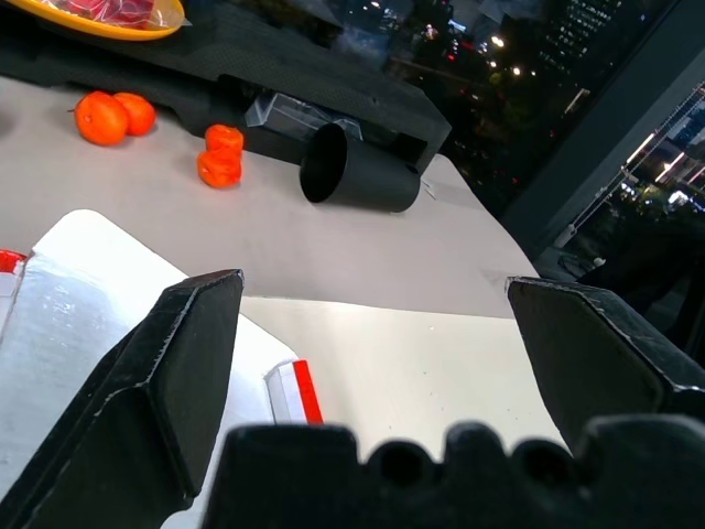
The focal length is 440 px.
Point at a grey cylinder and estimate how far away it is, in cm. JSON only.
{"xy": [348, 171], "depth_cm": 37.7}
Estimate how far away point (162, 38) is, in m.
0.340
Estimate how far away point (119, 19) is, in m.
0.308
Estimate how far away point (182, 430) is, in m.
0.065
